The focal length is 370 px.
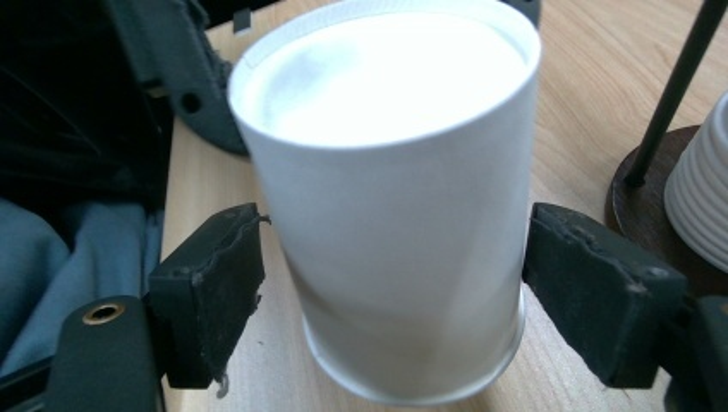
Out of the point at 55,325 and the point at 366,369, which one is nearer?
the point at 366,369

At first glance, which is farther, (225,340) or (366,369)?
(366,369)

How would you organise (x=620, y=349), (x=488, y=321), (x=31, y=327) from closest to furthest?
(x=620, y=349) < (x=488, y=321) < (x=31, y=327)

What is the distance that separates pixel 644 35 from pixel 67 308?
0.38 m

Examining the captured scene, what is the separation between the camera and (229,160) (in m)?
0.28

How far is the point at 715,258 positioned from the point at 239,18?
455 mm

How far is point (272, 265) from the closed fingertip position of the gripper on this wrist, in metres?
0.13

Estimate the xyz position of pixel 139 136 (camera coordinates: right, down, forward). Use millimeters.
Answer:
(-214, -66, 355)

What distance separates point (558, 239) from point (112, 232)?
26.1 centimetres

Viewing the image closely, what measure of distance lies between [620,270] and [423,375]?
62 millimetres

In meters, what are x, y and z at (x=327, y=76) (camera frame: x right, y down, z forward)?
(-0.007, -0.024, 0.068)

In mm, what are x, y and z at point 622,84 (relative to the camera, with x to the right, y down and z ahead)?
(163, -76, 232)

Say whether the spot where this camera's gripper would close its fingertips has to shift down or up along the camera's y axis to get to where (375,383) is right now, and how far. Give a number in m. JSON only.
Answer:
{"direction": "down", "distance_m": 0.047}

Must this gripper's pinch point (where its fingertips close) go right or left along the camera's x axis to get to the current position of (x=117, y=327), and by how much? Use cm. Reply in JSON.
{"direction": "left", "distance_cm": 4.9}

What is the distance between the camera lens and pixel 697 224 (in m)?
0.15

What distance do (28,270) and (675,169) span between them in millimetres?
324

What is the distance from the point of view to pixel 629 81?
232mm

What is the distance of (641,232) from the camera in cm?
16.6

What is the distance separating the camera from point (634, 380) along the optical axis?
67 millimetres

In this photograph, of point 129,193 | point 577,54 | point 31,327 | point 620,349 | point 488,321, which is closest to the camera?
point 620,349

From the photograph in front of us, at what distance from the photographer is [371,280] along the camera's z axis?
0.279 feet

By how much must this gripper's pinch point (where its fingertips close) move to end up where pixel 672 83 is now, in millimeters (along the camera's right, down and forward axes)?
(104, -51, 23)

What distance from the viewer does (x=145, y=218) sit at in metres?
0.29

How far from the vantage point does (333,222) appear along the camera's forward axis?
77 millimetres

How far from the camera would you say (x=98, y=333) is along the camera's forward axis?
0.06 m

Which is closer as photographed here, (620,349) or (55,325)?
(620,349)

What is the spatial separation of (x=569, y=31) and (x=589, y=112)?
3.43 inches
